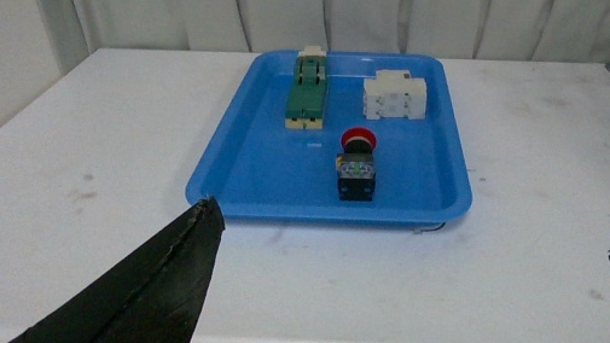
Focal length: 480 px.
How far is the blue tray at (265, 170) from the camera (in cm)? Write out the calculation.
Physical span ≈ 26.2 cm
Edge pixels: (215, 132), (459, 143)
Apparent span = √((459 − 215)² + (143 − 132)²) = 244 px
Distance = focal length × physical span ÷ apparent span = 480 × 26.2 ÷ 244 = 51.5 cm
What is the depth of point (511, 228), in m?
0.451
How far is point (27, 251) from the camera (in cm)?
41.9
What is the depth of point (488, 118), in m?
0.611
